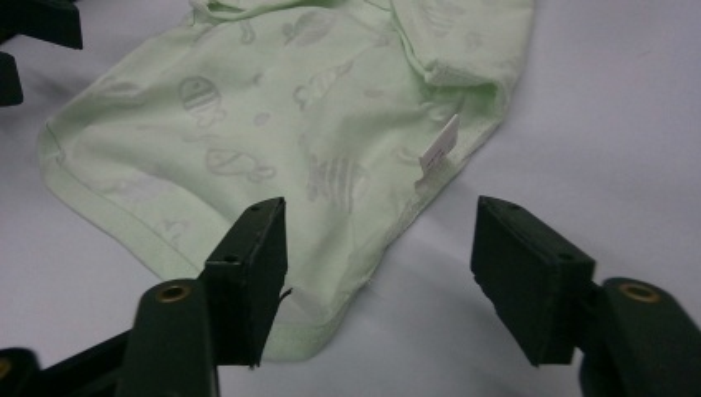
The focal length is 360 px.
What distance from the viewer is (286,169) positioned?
15.6cm

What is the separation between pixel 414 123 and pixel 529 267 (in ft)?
0.31

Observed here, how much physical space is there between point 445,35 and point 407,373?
0.15 m

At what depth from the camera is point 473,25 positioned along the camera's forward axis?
17.1cm

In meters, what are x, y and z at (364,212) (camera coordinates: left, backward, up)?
(-0.006, -0.137, -0.006)

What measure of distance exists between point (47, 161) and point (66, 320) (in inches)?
3.98

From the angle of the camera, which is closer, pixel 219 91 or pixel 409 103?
pixel 409 103

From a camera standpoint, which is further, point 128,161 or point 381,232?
point 128,161

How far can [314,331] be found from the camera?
0.380 feet

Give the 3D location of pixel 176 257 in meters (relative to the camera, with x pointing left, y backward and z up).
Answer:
(0.068, -0.141, -0.023)

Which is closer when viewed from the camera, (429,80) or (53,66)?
(429,80)

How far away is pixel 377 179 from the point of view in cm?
14.4

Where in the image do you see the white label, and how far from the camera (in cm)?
[440, 148], 13.5 cm

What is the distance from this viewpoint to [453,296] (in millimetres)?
115

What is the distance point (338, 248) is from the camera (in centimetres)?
13.0

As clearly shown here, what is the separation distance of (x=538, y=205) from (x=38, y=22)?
26.8 cm

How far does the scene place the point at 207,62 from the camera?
19.9 centimetres

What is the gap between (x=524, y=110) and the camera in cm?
15.3

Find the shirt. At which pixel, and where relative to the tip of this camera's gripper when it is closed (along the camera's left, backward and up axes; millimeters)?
[273, 106], offset (47, -66, 52)
